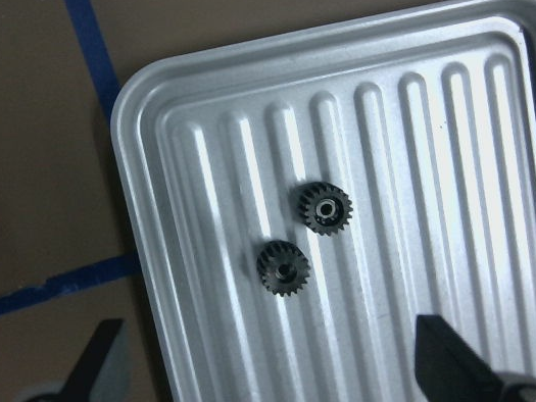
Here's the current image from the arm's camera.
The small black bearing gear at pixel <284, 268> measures 23 millimetres across.
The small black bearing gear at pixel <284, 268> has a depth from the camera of 207 millimetres.
